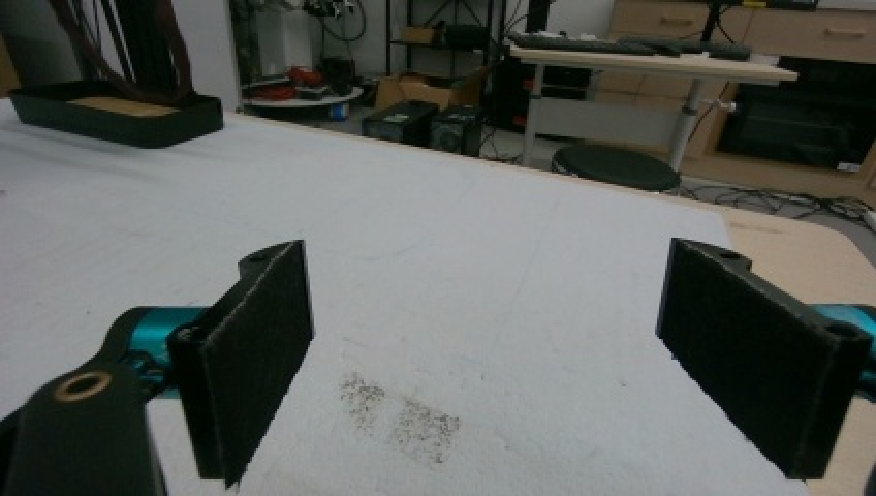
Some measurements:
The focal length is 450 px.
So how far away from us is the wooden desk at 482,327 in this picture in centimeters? 22.4
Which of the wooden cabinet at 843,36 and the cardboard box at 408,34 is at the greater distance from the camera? cardboard box
